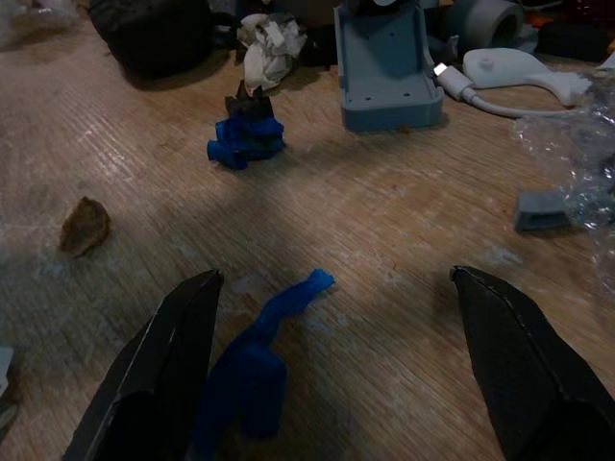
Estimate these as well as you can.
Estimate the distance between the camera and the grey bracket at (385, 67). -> That's 7.7 inches.
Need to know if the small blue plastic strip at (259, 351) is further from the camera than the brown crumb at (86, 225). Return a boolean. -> False
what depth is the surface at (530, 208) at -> Depth: 4.7 inches.
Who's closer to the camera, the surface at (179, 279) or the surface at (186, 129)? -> It's the surface at (179, 279).
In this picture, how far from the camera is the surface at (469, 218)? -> That's 5.2 inches.
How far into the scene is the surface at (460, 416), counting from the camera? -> About 3.5 inches from the camera.
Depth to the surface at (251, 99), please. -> Its depth is about 7.0 inches.
